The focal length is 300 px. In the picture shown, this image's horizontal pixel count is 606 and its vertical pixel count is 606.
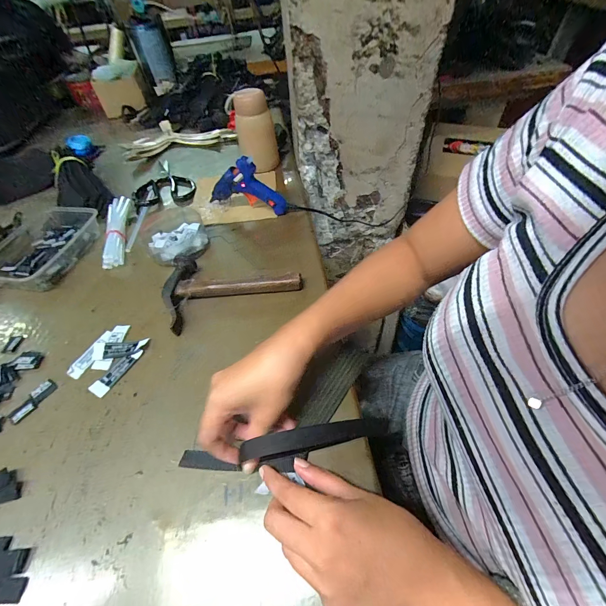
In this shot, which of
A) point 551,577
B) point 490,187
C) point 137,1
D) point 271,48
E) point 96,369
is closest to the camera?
point 551,577

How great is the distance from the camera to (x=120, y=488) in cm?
27.6

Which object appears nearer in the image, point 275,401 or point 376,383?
point 275,401

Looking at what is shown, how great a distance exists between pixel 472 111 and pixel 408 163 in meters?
0.529

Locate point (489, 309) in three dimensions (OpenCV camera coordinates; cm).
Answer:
(12.1, 0.4, 19.3)

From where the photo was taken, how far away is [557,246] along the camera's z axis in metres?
0.166

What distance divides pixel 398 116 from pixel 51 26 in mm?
1307

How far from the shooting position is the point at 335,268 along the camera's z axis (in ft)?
2.388

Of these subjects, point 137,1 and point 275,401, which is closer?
point 275,401

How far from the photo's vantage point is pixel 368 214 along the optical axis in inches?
24.25

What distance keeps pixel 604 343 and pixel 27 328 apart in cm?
58.3

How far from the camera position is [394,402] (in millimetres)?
443

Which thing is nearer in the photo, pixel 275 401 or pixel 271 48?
pixel 275 401

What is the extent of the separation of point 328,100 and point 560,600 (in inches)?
21.64

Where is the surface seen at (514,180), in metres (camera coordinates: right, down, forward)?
(0.161, -0.093, 0.228)

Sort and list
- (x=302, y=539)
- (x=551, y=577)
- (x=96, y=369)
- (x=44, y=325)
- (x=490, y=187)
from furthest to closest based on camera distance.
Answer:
(x=44, y=325) → (x=96, y=369) → (x=490, y=187) → (x=302, y=539) → (x=551, y=577)

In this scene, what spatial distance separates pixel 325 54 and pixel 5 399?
1.915 ft

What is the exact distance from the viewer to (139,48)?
3.335 ft

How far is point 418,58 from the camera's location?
422 mm

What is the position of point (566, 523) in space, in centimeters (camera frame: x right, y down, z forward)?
(12.4, 10.3, 14.0)

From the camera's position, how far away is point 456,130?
0.882 meters

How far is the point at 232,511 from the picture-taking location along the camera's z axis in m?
0.260

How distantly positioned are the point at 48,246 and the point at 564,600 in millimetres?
704
